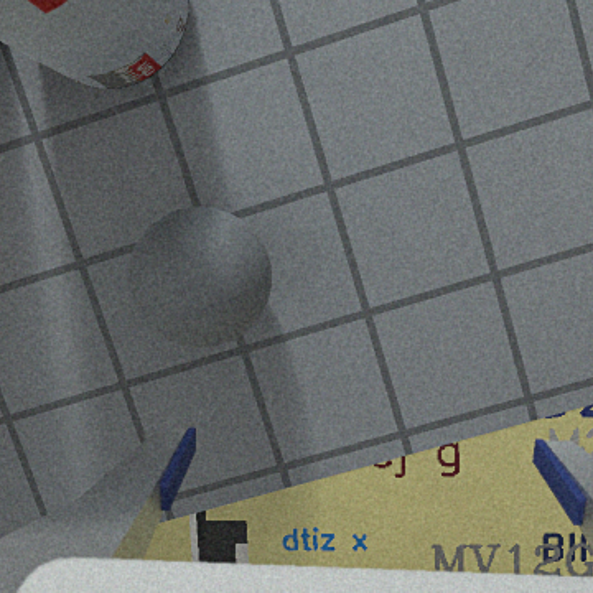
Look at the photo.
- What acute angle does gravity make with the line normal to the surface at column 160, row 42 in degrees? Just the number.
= 90
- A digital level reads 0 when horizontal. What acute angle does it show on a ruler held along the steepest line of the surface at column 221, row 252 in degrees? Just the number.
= 38
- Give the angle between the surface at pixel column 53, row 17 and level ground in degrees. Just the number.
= 90
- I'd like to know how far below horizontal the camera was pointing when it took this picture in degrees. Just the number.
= 82
